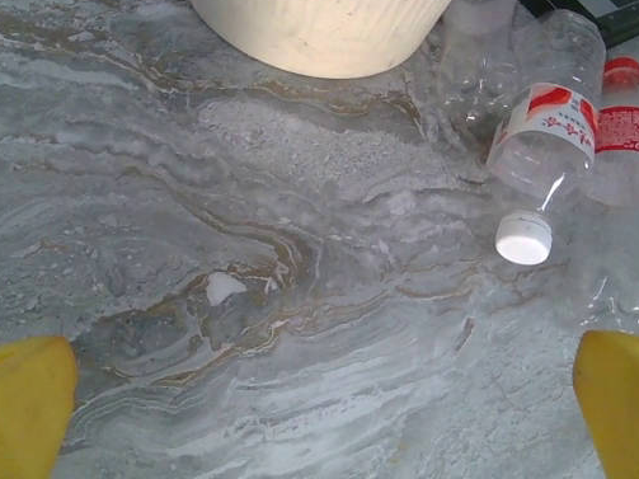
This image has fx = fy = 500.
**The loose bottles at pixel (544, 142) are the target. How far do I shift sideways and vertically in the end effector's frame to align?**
right 14.6 cm, down 4.9 cm

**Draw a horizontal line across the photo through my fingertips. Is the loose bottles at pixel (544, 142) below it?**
no

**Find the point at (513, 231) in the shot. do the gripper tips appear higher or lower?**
lower

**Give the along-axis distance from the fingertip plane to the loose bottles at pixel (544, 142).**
23.4 cm

